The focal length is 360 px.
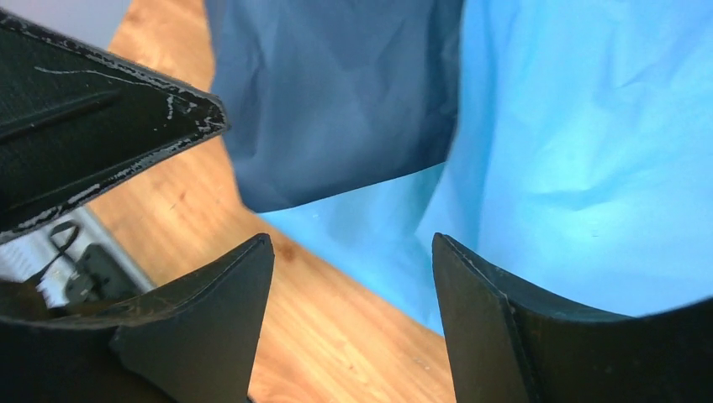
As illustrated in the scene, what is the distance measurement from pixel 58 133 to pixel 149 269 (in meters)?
0.290

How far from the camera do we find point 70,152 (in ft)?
0.347

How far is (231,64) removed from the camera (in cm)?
27.8

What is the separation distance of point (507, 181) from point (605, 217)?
5.5cm

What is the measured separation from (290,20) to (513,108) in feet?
0.556

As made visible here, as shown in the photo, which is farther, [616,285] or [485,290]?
[616,285]

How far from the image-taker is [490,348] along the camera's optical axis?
8.4 cm

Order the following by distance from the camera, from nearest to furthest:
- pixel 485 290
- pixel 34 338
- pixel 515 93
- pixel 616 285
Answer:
pixel 34 338 → pixel 485 290 → pixel 616 285 → pixel 515 93

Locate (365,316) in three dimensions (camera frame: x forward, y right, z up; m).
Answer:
(0.264, 0.009, -0.085)

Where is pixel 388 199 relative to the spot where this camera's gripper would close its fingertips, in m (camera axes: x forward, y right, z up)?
(0.083, 0.029, 0.018)

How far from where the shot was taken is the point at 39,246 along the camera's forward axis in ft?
1.382

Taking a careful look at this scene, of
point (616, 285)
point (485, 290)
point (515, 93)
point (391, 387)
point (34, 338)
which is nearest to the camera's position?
point (34, 338)

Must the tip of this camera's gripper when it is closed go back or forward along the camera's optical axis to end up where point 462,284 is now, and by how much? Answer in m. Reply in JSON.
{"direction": "back", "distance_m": 0.044}

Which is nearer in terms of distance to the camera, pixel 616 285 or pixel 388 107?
pixel 616 285

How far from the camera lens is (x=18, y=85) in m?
0.095

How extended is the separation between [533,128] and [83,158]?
22.4 centimetres

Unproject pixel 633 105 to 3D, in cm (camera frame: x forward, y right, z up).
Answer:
(19.7, 15.5, 5.2)

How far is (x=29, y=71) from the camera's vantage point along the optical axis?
95 millimetres

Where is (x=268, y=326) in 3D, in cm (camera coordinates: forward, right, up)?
(29.4, -6.9, -10.4)

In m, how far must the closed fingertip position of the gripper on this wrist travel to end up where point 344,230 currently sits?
0.081

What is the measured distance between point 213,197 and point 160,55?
17.9cm

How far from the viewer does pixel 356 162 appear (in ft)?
0.828

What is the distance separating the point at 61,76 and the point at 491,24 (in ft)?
0.771

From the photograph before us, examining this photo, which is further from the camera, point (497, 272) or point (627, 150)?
point (627, 150)

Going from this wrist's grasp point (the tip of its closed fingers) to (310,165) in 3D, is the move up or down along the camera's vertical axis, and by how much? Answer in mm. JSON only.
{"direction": "up", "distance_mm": 42}

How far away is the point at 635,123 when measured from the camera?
196mm

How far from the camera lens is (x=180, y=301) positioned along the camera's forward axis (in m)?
0.079
